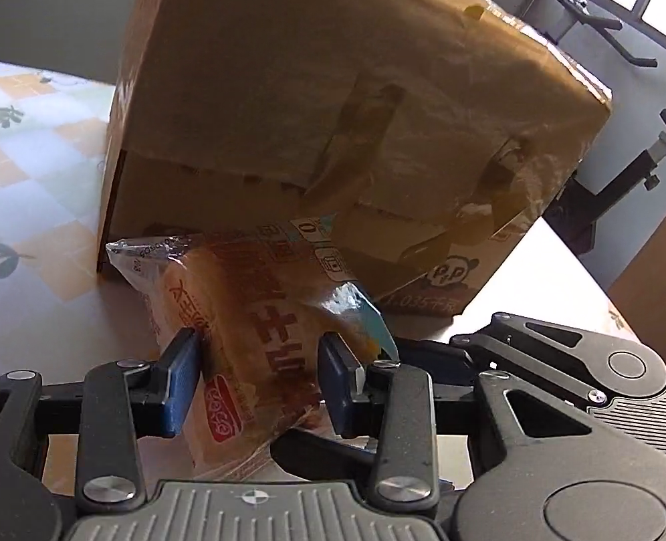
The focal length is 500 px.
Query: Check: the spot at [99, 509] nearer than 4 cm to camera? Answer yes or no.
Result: no
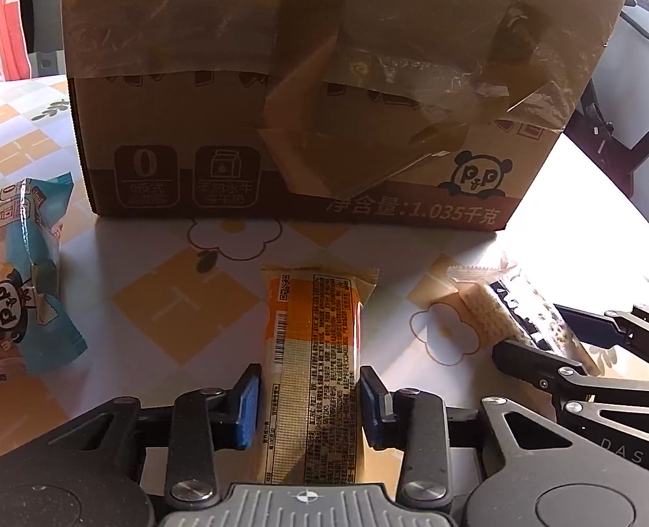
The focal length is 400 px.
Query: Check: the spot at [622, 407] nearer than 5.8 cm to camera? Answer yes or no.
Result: no
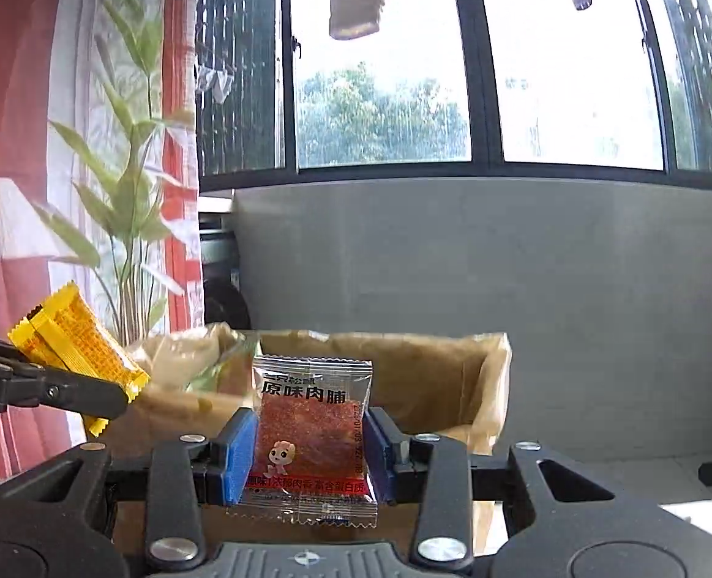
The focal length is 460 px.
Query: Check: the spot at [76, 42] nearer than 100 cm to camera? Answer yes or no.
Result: yes
